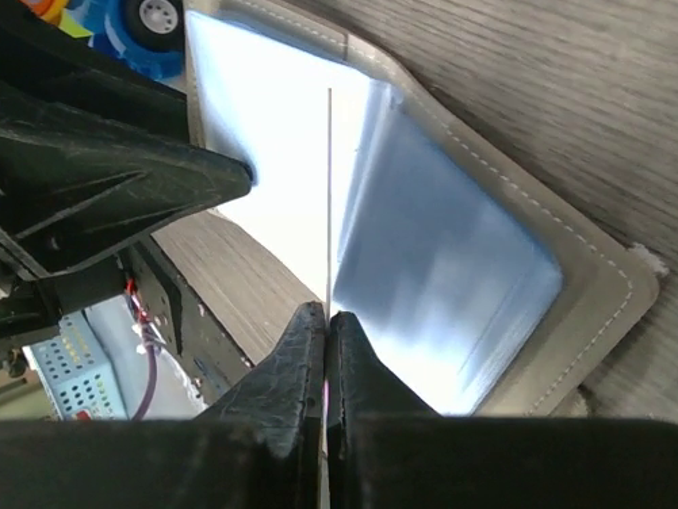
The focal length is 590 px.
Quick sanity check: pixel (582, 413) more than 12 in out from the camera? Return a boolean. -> false
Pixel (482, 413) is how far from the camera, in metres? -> 0.169 m
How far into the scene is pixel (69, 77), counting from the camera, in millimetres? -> 193 mm
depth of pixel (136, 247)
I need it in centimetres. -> 43.5 cm
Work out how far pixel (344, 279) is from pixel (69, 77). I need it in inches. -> 4.5 in
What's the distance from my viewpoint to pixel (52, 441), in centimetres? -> 3.4 cm
